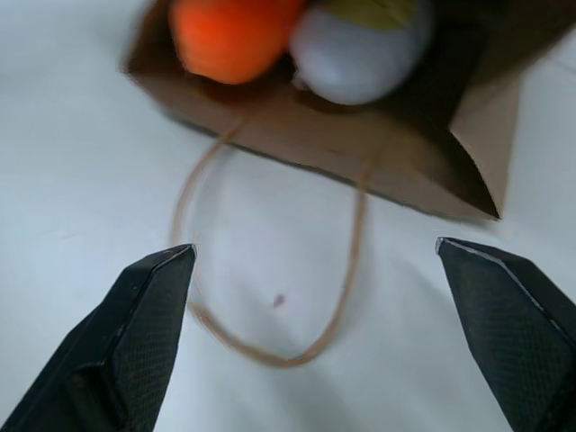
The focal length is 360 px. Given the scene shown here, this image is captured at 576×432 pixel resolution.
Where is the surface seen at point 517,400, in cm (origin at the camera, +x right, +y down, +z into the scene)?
(4.5, 3.6, 6.8)

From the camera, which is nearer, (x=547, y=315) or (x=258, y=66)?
(x=547, y=315)

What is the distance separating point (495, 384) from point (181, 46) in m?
0.173

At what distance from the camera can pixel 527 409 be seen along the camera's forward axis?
0.065m

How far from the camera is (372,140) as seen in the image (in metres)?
0.180

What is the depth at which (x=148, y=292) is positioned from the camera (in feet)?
0.230

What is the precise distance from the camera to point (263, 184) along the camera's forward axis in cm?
18.9

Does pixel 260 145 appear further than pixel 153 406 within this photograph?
Yes

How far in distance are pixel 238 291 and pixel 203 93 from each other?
0.357 ft

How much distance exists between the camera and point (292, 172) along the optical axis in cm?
19.2

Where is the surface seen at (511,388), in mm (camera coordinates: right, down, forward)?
(45, 34, 70)

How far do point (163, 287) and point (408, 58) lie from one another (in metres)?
0.160

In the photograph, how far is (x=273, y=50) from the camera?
17.7cm

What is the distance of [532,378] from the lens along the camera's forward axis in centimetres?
6.5

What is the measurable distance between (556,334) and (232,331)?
117 mm

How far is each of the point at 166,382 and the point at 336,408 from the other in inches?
3.17

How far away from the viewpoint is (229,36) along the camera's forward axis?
0.160m

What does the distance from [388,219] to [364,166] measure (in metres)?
0.029

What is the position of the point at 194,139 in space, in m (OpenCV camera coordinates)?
(-0.051, -0.043, 0.203)

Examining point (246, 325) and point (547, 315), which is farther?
point (246, 325)

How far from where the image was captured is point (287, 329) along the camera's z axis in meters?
0.151
